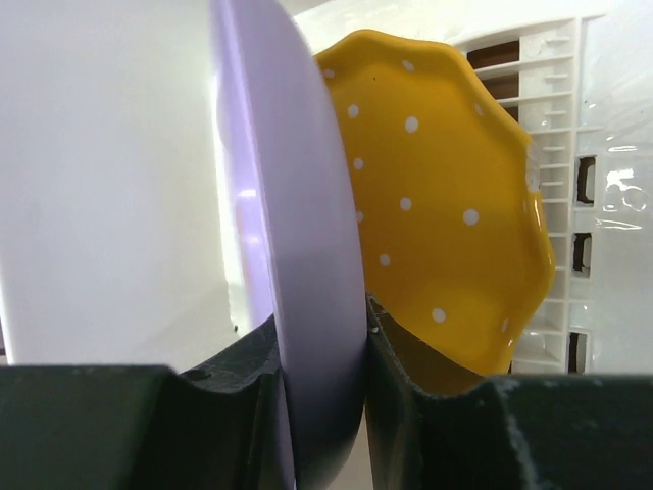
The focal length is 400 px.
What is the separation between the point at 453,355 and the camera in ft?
0.641

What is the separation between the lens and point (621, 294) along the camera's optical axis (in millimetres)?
173

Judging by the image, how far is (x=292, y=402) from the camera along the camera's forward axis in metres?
0.084

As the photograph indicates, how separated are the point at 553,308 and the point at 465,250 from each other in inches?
1.94

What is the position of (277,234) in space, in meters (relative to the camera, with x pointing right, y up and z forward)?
(-0.011, 0.003, 0.076)

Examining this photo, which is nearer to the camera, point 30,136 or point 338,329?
point 338,329

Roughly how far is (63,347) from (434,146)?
0.246 metres

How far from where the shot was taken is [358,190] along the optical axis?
222mm

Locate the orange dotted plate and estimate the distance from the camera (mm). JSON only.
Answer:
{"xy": [439, 204], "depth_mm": 193}

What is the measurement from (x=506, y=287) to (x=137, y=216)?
0.237 m

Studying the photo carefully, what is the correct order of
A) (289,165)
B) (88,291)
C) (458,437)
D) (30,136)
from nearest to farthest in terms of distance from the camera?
(458,437) → (289,165) → (30,136) → (88,291)

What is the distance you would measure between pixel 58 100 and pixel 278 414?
24.6 centimetres

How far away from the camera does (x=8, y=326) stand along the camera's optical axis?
0.224m

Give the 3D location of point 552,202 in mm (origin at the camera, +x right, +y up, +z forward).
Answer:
(99, 22, 180)

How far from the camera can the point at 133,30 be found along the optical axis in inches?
9.90

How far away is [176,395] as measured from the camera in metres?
0.040

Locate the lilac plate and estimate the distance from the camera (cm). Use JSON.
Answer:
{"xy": [296, 225], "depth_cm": 7.9}

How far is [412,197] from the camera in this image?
201 millimetres

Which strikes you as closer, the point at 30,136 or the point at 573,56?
the point at 573,56
